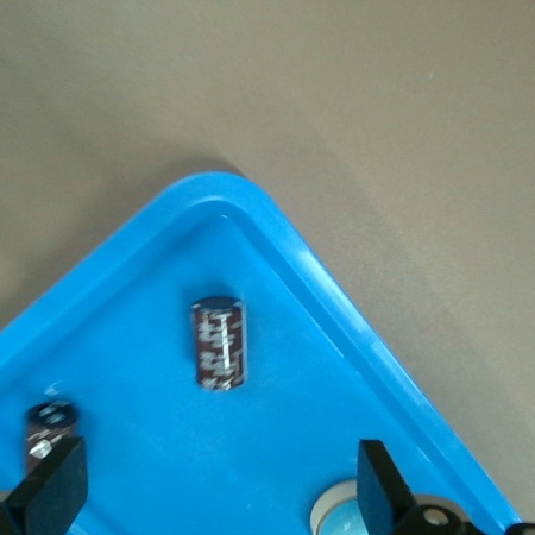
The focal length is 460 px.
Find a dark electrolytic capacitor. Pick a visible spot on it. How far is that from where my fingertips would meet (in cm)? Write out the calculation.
Where the fingertips would meet: pixel (222, 464), depth ≈ 16.4 cm
Dark electrolytic capacitor: pixel (221, 342), depth ≈ 25.1 cm
Forward = object depth − fingertip depth = 25.1 − 16.4 = 8.7 cm
Right of the fingertips ≈ -0.6 cm
Down from the fingertips ≈ -3.4 cm
Distance = √(forward² + right² + down²) = √(8.7² + (-0.6)² + (-3.4)²) = 9.4 cm
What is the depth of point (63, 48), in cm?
23.3
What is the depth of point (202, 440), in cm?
29.6
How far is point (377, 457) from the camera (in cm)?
13.5
